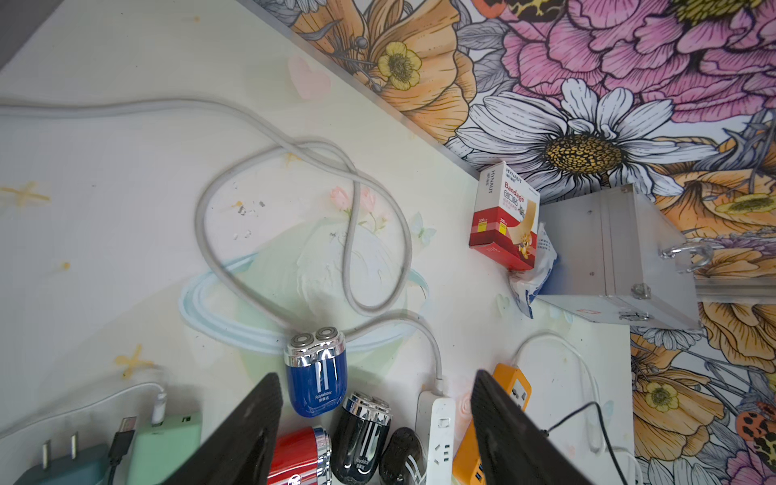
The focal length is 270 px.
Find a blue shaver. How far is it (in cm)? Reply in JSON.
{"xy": [316, 364], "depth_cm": 24.2}
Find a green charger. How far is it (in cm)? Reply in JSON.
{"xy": [168, 441], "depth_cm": 19.5}
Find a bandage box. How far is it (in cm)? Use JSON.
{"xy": [505, 221], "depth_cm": 41.4}
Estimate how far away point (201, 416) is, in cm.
22.1
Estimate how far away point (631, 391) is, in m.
0.692
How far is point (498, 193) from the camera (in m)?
0.420
